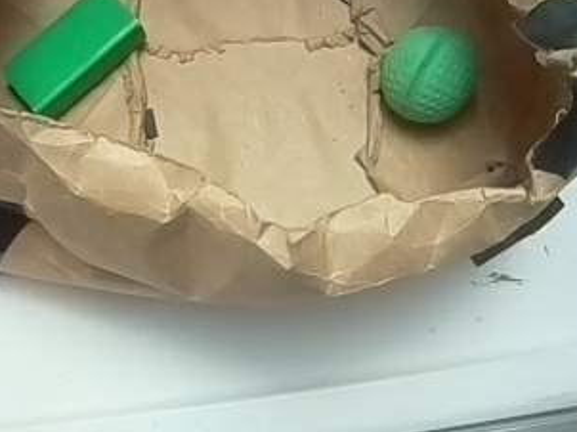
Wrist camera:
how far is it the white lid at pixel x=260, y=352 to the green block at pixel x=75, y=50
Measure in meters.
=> 0.158 m
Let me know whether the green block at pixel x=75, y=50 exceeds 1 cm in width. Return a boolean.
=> true
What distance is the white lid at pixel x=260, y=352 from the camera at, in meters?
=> 0.284 m
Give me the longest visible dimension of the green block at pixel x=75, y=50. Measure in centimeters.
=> 6.3 cm
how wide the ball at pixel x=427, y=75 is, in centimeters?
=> 4.0 cm
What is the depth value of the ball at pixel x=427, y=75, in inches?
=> 10.1 in
